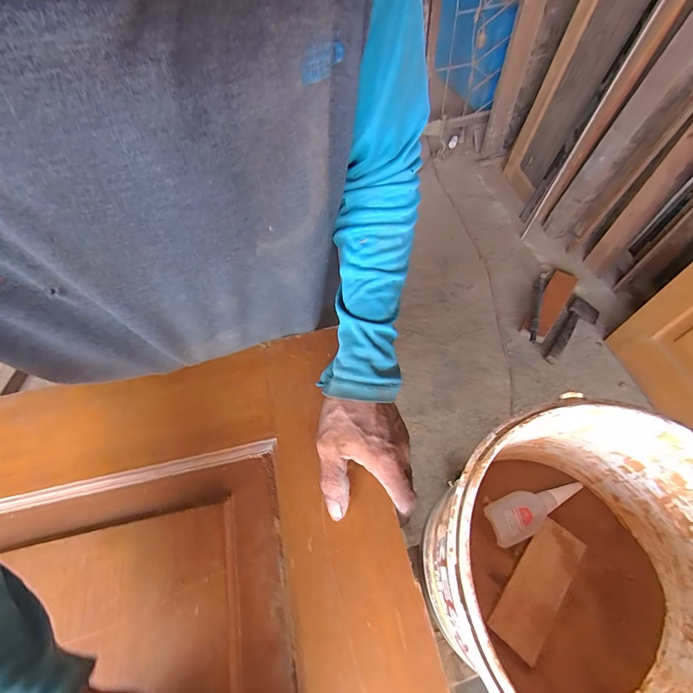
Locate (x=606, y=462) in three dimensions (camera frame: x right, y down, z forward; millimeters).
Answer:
(200, 90, 280)

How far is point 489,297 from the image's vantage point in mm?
1520

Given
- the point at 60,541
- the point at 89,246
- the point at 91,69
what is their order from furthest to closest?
the point at 60,541 → the point at 89,246 → the point at 91,69

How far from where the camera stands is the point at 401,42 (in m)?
0.247

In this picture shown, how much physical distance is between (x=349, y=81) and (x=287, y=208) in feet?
0.302

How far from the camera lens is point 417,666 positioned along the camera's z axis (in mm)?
282

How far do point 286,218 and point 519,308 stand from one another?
1376 millimetres

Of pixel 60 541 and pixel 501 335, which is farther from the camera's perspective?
pixel 501 335

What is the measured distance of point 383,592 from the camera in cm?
30.6

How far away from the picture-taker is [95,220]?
0.193 metres

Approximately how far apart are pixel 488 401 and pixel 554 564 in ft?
3.324

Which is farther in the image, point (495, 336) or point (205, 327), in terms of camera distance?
point (495, 336)

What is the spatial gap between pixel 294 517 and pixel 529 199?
182.0 cm

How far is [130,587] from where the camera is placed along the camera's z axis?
321 millimetres

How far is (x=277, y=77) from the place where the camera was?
0.643 feet

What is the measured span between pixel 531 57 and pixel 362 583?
2156 millimetres

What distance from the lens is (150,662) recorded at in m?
0.291

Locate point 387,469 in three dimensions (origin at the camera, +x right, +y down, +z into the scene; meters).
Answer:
(0.038, 0.111, 0.330)

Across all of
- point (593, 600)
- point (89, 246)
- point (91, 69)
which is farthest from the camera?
point (593, 600)

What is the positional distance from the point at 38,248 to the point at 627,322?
5.902 feet

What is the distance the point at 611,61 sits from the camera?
48.23 inches

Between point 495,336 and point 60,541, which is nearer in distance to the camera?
point 60,541

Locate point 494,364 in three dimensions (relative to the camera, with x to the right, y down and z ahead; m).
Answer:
(0.555, 0.066, 1.358)
